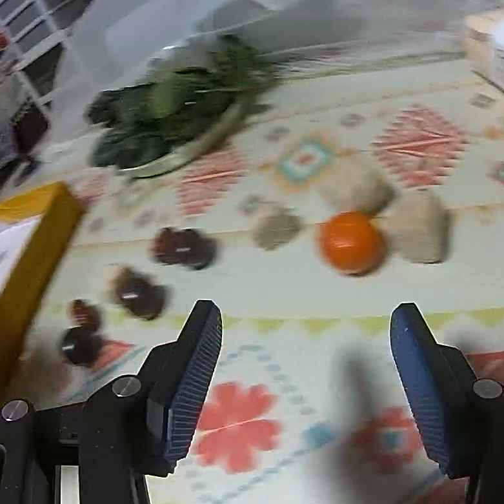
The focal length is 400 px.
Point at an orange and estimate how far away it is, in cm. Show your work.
Location: (350, 244)
Edge pixels: (335, 216), (367, 272)
Span in the image = √((367 - 335)² + (272 - 216)²) = 64 px
Real span ≈ 3.5 cm
Distance from the camera = focal length · real span / span in the image = 400 · 3.5 / 64 = 21.9 cm
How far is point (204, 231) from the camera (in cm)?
30.1
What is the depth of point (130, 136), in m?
0.373
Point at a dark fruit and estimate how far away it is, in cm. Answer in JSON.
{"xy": [82, 346], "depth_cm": 23.4}
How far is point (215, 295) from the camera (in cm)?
25.2
